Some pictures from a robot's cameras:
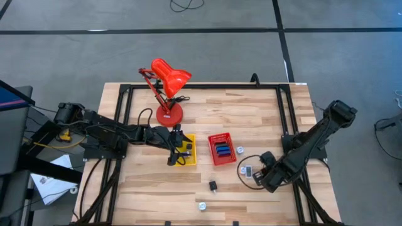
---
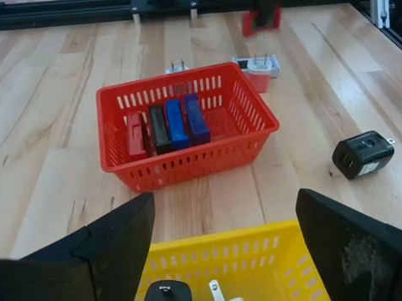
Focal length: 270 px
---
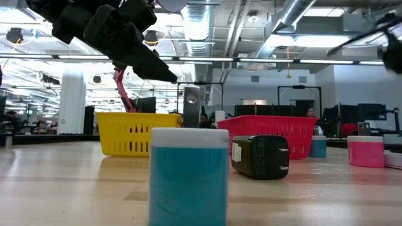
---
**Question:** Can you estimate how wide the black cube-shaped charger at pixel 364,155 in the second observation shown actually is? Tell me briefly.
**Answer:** Approximately 3.6 centimeters.

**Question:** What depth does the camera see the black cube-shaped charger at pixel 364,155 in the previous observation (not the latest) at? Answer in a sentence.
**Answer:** The black cube-shaped charger at pixel 364,155 in the previous observation (not the latest) sits about 24.2 centimeters away.

